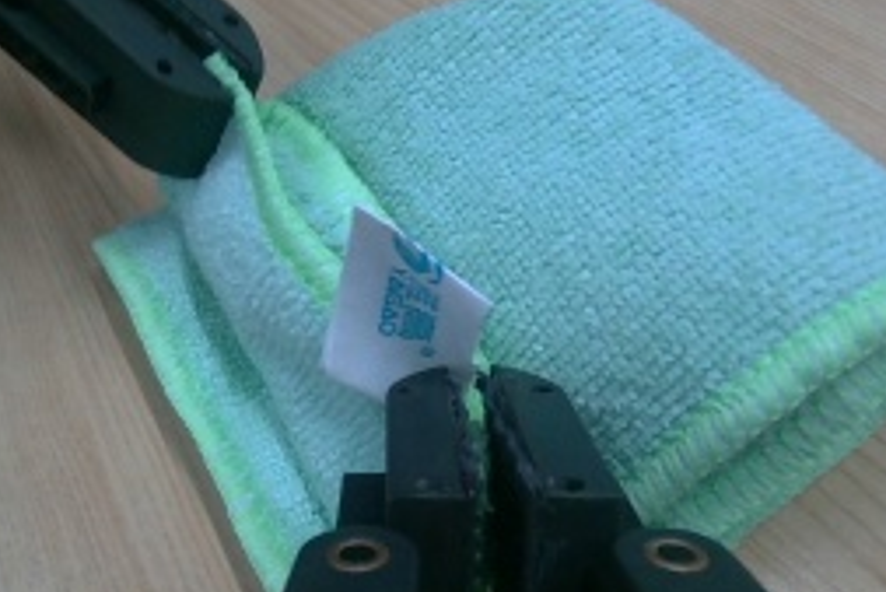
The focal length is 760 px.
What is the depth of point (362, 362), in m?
0.097
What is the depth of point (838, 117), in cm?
17.9
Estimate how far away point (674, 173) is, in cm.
11.7
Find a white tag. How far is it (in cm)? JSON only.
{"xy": [407, 310], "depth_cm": 9.3}
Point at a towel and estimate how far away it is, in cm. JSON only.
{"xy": [723, 274], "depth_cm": 10.8}
